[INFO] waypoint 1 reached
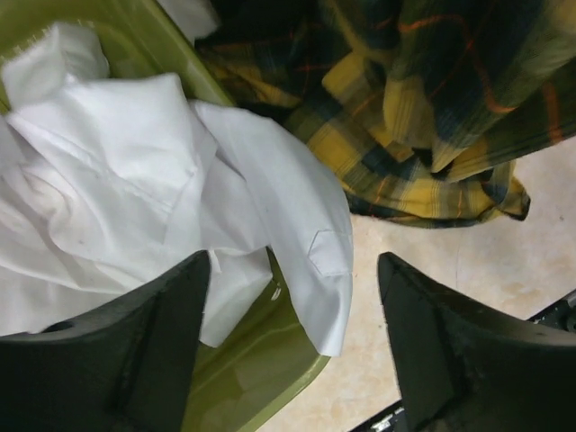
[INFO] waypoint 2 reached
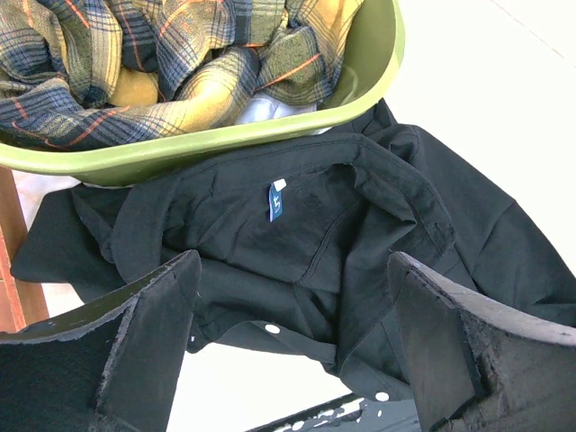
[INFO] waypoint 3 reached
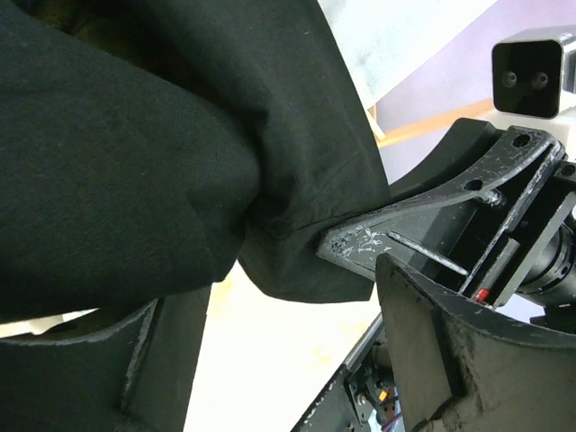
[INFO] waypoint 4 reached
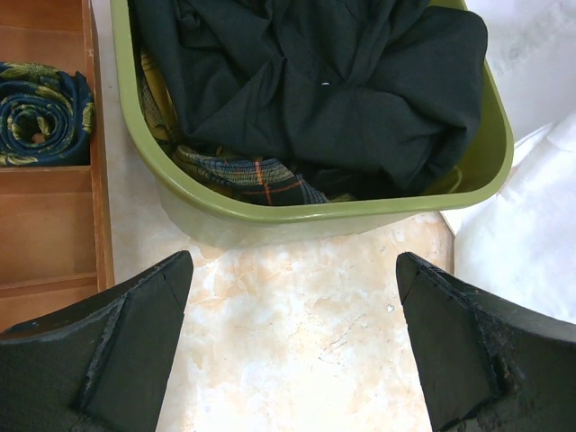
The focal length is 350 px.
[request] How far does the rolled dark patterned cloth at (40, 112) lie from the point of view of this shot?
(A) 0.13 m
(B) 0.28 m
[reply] (B) 0.28 m
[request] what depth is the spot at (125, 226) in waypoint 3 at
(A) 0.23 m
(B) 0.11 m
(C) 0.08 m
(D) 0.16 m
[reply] (C) 0.08 m
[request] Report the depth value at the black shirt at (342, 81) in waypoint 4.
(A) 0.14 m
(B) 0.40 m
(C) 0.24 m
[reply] (C) 0.24 m
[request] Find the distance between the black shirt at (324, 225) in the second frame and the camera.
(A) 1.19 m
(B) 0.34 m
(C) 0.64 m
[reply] (B) 0.34 m
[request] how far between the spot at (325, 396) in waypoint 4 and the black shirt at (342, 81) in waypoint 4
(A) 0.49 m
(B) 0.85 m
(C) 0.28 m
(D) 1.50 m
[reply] (C) 0.28 m
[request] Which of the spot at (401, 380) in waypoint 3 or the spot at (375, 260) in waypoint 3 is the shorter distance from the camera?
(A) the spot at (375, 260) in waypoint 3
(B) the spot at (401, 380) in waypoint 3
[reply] (B) the spot at (401, 380) in waypoint 3
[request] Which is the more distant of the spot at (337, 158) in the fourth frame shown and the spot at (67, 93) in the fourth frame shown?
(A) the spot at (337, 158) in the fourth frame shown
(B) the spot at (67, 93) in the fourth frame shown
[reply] (B) the spot at (67, 93) in the fourth frame shown
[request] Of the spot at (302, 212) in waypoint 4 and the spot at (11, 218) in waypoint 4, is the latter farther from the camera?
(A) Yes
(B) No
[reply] (A) Yes
